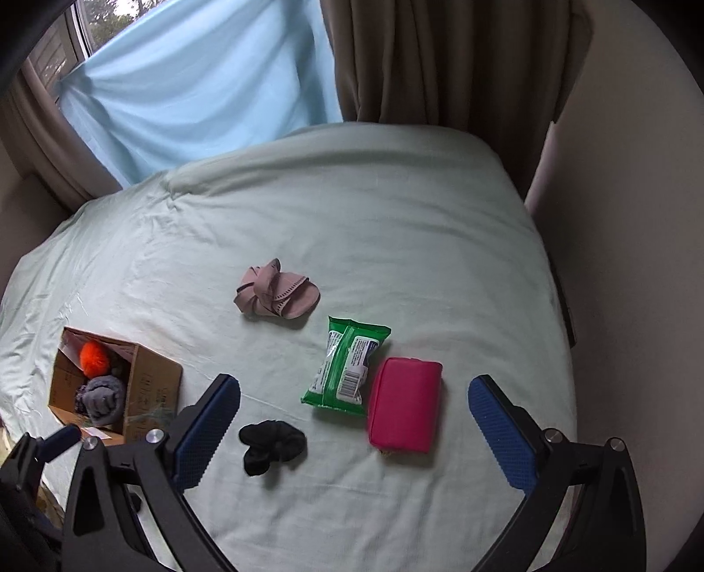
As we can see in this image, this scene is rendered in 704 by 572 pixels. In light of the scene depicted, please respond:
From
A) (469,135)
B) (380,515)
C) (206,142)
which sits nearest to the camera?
(380,515)

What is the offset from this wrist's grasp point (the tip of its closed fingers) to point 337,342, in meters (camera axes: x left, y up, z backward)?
(0.017, -0.010, -0.168)

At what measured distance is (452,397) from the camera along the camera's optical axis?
0.279m

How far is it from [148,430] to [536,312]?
542mm

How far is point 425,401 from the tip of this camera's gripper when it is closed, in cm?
15.3

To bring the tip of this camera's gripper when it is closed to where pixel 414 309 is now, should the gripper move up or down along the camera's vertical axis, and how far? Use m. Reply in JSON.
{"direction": "up", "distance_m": 0.025}

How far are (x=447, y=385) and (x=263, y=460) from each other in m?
0.222

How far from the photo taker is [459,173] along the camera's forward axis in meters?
0.425

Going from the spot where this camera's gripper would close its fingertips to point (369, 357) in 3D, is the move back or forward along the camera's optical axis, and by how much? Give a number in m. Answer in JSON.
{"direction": "forward", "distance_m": 0.185}

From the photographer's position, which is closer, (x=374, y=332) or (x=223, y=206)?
(x=374, y=332)

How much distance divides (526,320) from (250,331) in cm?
37.7

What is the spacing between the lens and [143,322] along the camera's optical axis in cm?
39.1

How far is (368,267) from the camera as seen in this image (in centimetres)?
37.8

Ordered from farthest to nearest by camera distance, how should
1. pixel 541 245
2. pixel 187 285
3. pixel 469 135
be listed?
pixel 469 135 → pixel 187 285 → pixel 541 245

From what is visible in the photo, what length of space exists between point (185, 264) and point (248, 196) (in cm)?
18.4

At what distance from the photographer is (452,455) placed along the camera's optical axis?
24.7cm

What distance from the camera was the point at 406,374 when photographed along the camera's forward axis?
0.867ft

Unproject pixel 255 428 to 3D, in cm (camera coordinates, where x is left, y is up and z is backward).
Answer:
(10.5, -14.0, -25.9)

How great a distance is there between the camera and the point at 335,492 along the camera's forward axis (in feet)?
0.811

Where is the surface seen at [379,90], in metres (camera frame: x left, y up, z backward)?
(-0.062, 0.464, -0.463)

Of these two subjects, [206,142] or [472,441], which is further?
[206,142]

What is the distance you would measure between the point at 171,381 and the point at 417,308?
0.361m

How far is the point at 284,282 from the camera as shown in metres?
0.355

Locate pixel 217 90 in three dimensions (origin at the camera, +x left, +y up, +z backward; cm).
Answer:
(43.9, 68.7, -59.9)

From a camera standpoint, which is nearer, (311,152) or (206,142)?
(311,152)

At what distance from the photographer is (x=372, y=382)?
0.965ft

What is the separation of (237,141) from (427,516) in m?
1.109
